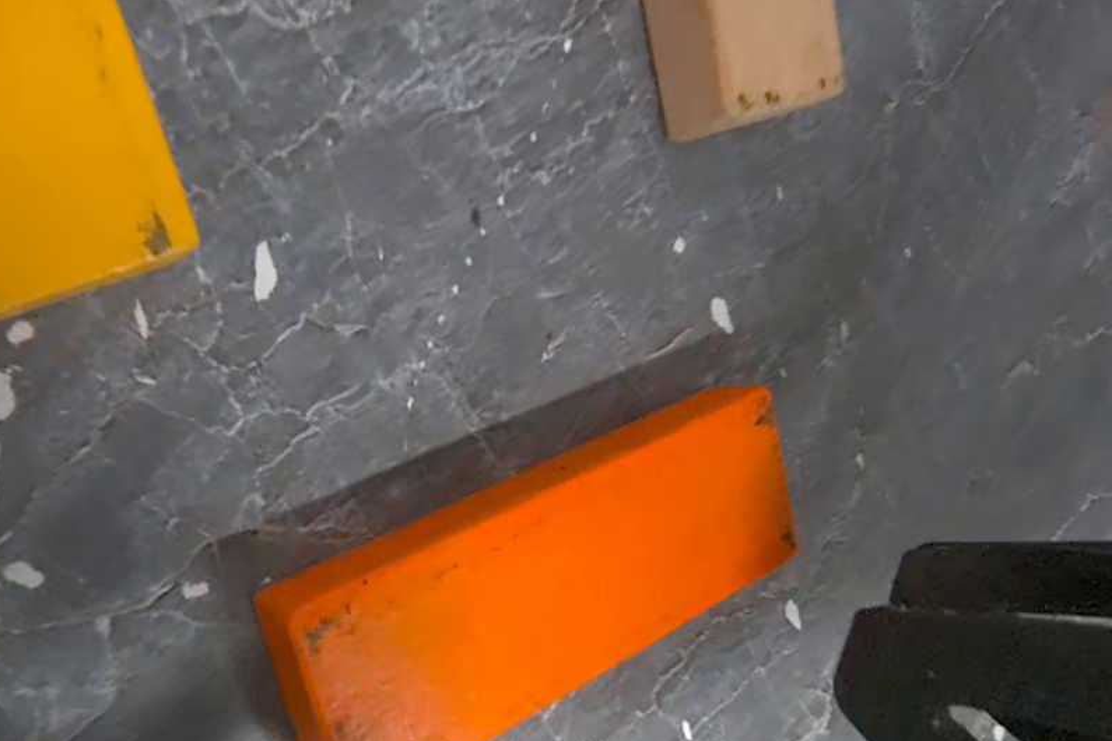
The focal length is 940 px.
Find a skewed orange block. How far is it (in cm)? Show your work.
Position in the image: (434, 635)
Edge pixels: (495, 487), (584, 683)
Size in the image = √((584 − 495)² + (683 − 487)²) = 215 px
True size ≈ 3.0 cm
Depth = focal length × true size / size in the image = 940 × 3.0 / 215 = 13.1 cm
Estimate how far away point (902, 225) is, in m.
0.186
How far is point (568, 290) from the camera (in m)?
0.146
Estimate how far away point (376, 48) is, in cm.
12.8
